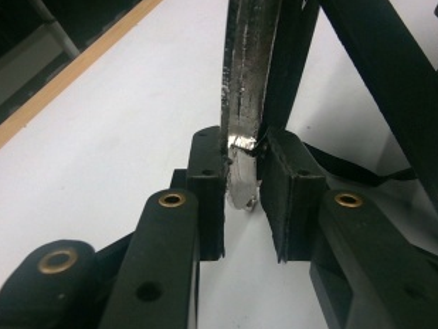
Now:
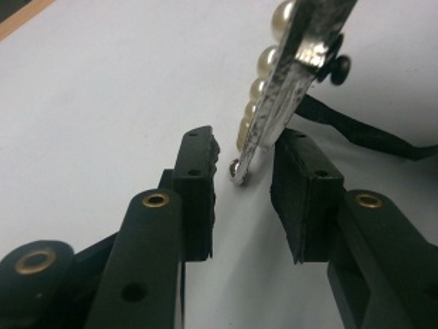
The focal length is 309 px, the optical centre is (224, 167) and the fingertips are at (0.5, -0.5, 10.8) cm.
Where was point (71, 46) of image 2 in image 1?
[113, 99]
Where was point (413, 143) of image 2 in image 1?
[376, 173]
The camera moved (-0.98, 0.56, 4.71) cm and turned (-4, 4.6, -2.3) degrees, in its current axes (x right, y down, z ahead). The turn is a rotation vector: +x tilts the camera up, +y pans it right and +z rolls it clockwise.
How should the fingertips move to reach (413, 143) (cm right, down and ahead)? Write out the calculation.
Same point in image 1: (376, 173)
Lens distortion: small
Corrected for the turn = (376, 173) rotated by (4, -4.6, 2.3) degrees = (346, 157)
Disparity in x = 346 - 413 = -67 px
Pixels from centre = 346 - 224 = 122 px
Depth = (focal length * move right - pixels from centre * move ahead) / disparity = (309 * (-0.98) - 122 * 4.71) / (-67) = (-302.82 - 574.62) / (-67) = -877.44 / (-67) = 13.1 cm
Right of the camera = (x - centre x) * depth / focal length = (413 - 224) * 13.1 / 309 = 8.0 cm
Down from the camera = (y - centre y) * depth / focal length = (143 - 167) * 13.1 / 309 = -1.0 cm
Offset = (right, down, depth) - fingertips = (8.0, -1.0, 13.1) - (0.5, -0.5, 10.8) = (7.5, -0.5, 2.3) cm
If I closed now, would that point be between the fingertips? no
